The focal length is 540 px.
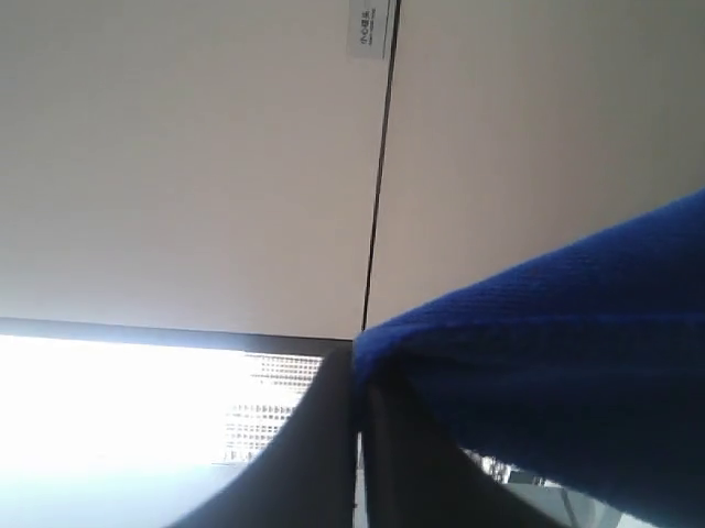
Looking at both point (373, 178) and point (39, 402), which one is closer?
point (373, 178)

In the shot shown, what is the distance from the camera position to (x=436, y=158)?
35.52 inches

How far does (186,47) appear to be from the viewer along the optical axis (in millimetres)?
821

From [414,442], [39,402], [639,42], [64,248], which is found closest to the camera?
[414,442]

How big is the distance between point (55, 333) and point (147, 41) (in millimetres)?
655

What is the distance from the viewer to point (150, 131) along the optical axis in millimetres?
893

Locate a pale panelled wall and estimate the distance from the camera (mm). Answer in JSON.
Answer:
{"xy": [188, 165], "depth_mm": 922}

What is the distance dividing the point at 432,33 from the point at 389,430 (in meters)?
0.796

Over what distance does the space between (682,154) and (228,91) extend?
0.728 meters

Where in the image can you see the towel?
(551,375)

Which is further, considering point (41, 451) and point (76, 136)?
point (41, 451)

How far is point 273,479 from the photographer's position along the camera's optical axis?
0.069 m

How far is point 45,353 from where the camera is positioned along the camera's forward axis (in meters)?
1.257

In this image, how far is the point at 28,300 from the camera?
1.079 meters

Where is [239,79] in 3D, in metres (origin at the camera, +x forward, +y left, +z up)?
(0.843, 0.172, 0.248)

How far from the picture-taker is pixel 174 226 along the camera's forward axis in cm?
98.7

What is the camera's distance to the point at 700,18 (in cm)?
76.8

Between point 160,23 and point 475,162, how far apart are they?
531mm

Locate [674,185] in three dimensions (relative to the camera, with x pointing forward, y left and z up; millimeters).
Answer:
(908, -536, 90)
